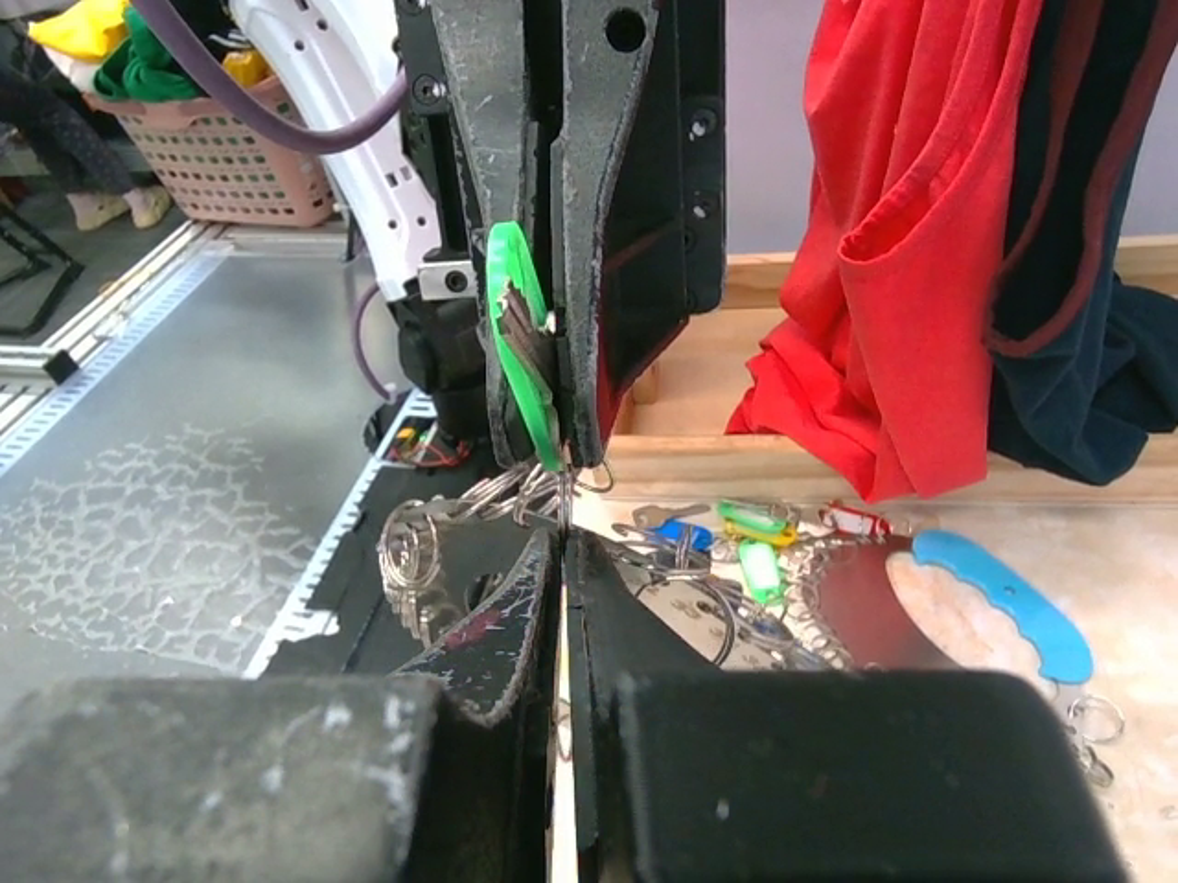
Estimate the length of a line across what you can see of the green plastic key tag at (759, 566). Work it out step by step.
Physical span ~ 4.1 cm
Endpoints: (755, 543), (767, 604)
Span in the image = sqrt((767 - 755)**2 + (604 - 543)**2) = 62 px
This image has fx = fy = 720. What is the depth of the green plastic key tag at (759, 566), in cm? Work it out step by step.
Depth = focal length * physical span / span in the image = 720 * 4.1 / 62 = 47.6 cm
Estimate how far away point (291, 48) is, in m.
0.405
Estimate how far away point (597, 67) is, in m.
0.129
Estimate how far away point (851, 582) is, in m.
0.443
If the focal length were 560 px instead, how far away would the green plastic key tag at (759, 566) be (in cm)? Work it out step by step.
Depth = focal length * physical span / span in the image = 560 * 4.1 / 62 = 37.0 cm
